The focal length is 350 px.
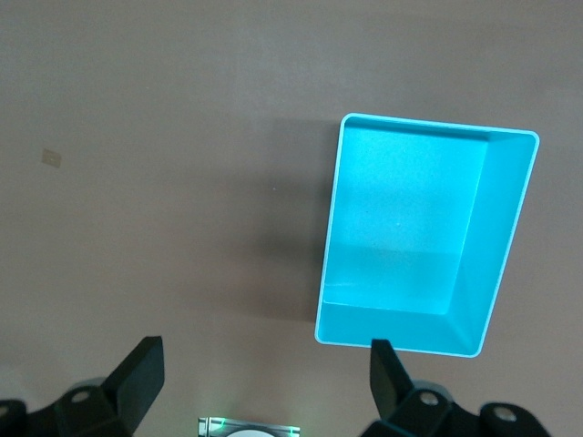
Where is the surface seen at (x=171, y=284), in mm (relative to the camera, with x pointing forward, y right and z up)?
(599, -208, -110)

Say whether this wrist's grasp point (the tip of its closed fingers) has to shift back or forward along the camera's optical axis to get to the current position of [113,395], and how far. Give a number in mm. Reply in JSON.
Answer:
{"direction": "back", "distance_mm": 51}

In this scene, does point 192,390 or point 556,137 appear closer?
point 556,137

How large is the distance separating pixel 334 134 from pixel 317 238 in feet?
0.54

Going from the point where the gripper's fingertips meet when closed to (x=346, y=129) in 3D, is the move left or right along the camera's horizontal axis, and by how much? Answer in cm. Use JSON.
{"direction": "right", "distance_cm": 8.9}

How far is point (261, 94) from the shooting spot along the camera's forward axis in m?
0.51

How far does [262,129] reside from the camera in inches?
20.73

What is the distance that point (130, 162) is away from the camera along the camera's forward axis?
1.793 feet

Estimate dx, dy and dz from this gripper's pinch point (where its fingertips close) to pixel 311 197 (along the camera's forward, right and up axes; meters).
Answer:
(0.387, 0.038, 0.095)

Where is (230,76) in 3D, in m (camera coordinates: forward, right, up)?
(0.508, -0.091, 0.208)

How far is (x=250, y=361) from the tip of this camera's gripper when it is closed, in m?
0.51

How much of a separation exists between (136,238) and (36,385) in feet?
1.23

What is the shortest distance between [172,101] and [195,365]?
458mm

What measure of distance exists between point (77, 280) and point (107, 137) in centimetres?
25.6

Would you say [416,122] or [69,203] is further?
[69,203]

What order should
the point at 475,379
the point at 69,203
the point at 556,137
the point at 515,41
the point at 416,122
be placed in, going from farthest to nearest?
the point at 475,379 → the point at 69,203 → the point at 556,137 → the point at 515,41 → the point at 416,122

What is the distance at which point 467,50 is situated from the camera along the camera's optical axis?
0.49 metres

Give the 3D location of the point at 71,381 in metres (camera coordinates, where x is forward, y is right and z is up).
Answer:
(0.660, -0.420, -0.305)

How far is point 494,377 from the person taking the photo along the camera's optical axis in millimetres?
625

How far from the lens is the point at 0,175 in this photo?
1.829 ft

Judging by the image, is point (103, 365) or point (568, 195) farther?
point (103, 365)

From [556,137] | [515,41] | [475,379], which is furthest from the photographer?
[475,379]

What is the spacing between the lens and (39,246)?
588 millimetres

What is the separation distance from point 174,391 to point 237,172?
1.427ft

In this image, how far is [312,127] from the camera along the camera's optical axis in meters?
0.52

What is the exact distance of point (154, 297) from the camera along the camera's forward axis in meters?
0.61

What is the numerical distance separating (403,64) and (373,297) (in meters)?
0.36
